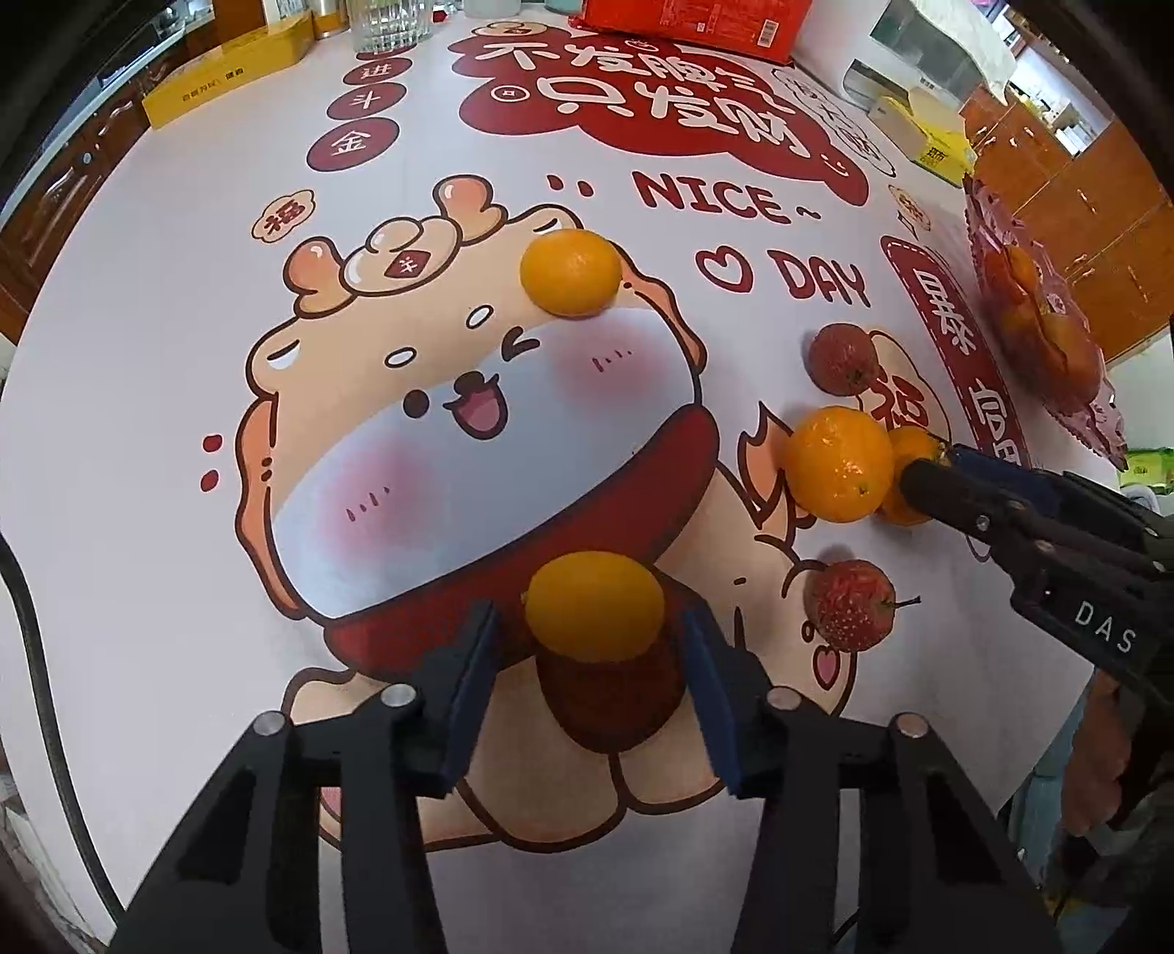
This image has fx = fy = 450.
which way does the red speckled fruit near 850,607 need to move to get to the small yellow-orange citrus? left or right?
left
Hey, can you tell me if the small yellow-orange citrus is narrower than 90 millimeters? Reply YES or NO.
YES
